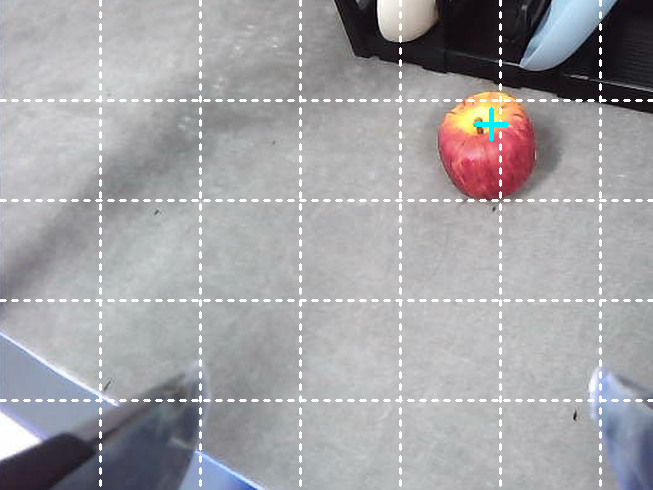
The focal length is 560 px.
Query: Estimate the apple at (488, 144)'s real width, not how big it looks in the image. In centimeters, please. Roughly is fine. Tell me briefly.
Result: Best guess: 7 cm.
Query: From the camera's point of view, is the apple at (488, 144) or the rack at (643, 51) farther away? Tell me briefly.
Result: Farther: the rack
